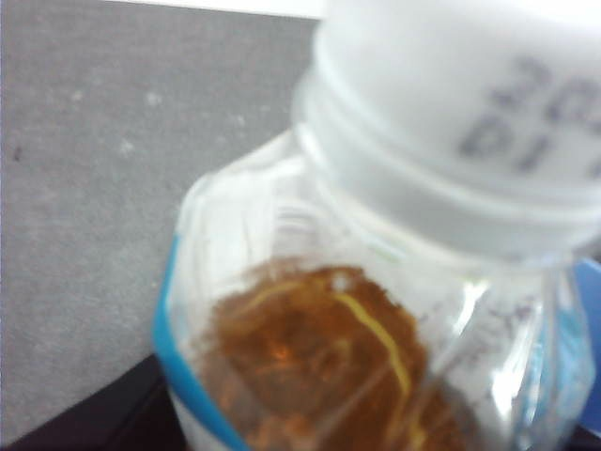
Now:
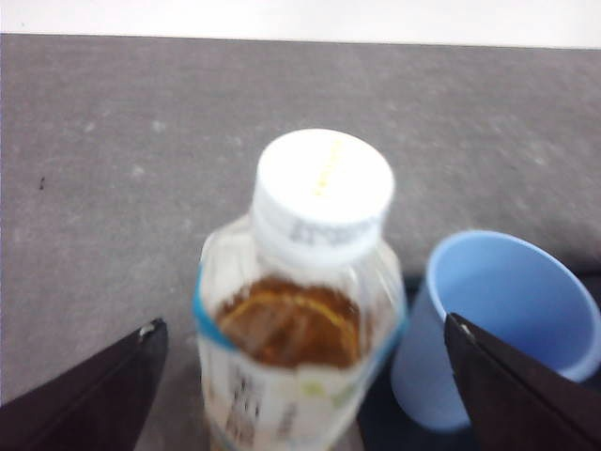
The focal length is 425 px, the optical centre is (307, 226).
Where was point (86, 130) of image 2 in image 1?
[73, 98]
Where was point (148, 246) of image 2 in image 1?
[131, 232]
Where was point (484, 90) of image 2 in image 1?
hidden
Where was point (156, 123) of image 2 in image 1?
[151, 96]
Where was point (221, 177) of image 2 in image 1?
[219, 159]
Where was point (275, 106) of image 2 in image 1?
[284, 86]
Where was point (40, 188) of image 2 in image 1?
[15, 159]
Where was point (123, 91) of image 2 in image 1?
[117, 59]
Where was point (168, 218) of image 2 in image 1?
[156, 201]
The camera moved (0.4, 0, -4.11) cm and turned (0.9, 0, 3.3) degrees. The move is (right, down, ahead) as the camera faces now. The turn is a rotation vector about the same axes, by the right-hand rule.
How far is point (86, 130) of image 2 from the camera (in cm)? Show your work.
Match in image 1: (73, 98)
Lens distortion: small
Without the rotation = (73, 98) rotated by (-0.9, 0, -3.3) degrees = (67, 119)
Shift in x = 67 - 86 = -19 px
Pixels from centre = 67 - 307 = -240 px
Depth = (focal length * move right - pixels from centre * move ahead) / shift = (425 * 0.4 - (-240) * (-4.11)) / (-19) = (170 - 986.4) / (-19) = -816.4 / (-19) = 43.0 cm
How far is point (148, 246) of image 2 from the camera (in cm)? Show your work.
Match in image 1: (131, 232)
Lens distortion: small
Without the rotation = (131, 232) rotated by (-0.9, 0, -3.3) degrees = (132, 249)
Shift in x = 132 - 148 = -16 px
Pixels from centre = 132 - 307 = -175 px
Depth = (focal length * move right - pixels from centre * move ahead) / shift = (425 * 0.4 - (-175) * (-4.11)) / (-16) = (170 - 719.25) / (-16) = -549.25 / (-16) = 34.3 cm
